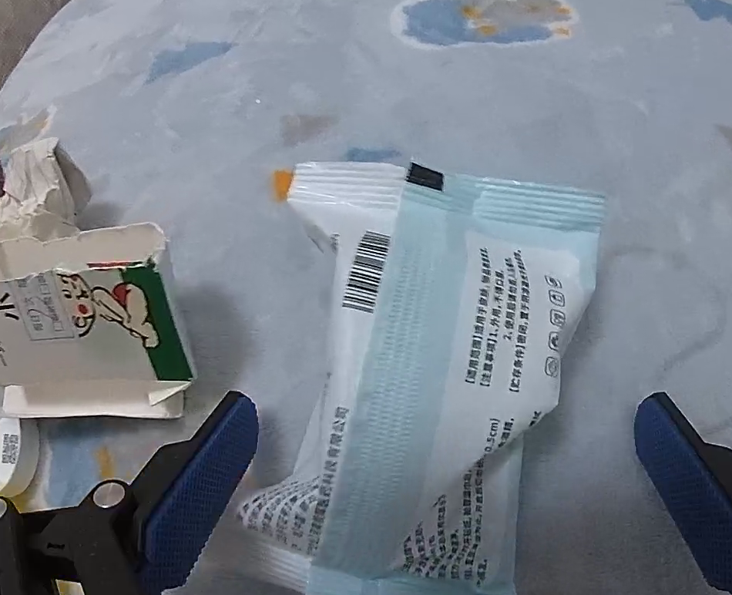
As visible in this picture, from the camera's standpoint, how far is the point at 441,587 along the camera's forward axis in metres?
0.090

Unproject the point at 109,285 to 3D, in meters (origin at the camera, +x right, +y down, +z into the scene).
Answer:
(-0.064, -0.002, 0.105)

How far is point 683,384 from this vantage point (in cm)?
10.3

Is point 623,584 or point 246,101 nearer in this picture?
point 623,584

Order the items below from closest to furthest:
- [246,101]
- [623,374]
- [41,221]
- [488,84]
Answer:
[623,374]
[41,221]
[488,84]
[246,101]

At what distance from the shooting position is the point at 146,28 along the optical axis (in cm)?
24.9

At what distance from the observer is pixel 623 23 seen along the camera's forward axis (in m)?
0.171

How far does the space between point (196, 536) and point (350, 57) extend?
185mm

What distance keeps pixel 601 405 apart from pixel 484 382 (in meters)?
0.040

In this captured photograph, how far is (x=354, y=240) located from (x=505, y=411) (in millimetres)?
47

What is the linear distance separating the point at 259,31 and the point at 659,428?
242 mm

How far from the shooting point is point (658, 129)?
0.140 metres

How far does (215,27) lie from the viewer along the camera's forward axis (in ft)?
0.742

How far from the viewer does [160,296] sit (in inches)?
4.17

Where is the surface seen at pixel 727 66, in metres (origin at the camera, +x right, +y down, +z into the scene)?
(0.161, -0.105, 0.149)

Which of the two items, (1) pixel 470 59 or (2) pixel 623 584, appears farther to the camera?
(1) pixel 470 59

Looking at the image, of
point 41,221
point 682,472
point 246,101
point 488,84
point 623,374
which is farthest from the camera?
point 246,101

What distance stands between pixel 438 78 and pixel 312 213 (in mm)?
100

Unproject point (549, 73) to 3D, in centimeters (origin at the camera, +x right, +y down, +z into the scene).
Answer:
(7.0, -8.9, 16.2)

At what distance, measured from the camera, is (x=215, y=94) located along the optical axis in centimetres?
19.4

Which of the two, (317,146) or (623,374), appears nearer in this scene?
(623,374)

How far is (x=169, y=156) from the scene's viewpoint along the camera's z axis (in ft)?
0.593

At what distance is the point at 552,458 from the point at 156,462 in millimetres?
89
